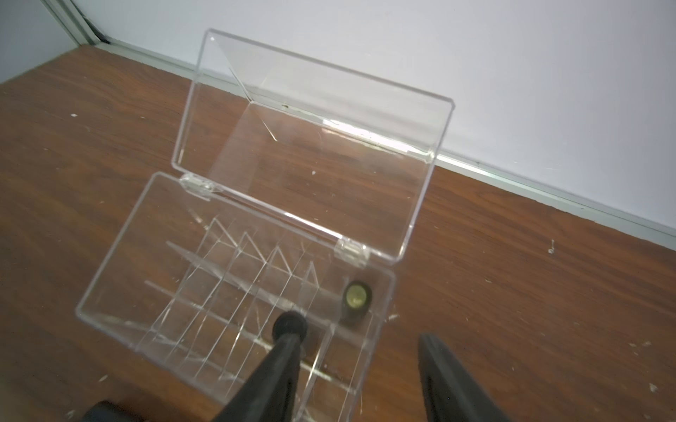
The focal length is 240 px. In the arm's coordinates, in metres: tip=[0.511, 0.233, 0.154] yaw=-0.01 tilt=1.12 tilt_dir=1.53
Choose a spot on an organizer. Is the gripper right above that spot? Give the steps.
Organizer: pixel (308, 142)
Where the gripper would land: (338, 374)
Error right in the image ≈ -0.055 m
Error up in the image ≈ 0.265 m
Image right, in the arm's axes = (cos(yaw), sin(yaw)) = (cos(-0.01), sin(-0.01)) = (1.000, -0.010)
Image up, in the arm's axes = (-sin(yaw), cos(yaw)) = (0.010, 1.000)
Move = error right × image right + error up × image up = -0.055 × (1.000, -0.010) + 0.265 × (0.010, 1.000) = (-0.052, 0.266) m
Target = tip + move = (0.511, 0.233) + (-0.052, 0.266) = (0.459, 0.499) m
Length of the move = √((-0.052)² + 0.266²) = 0.271 m
Lined up (within 0.02 m)? 0.271 ≥ 0.02, so no
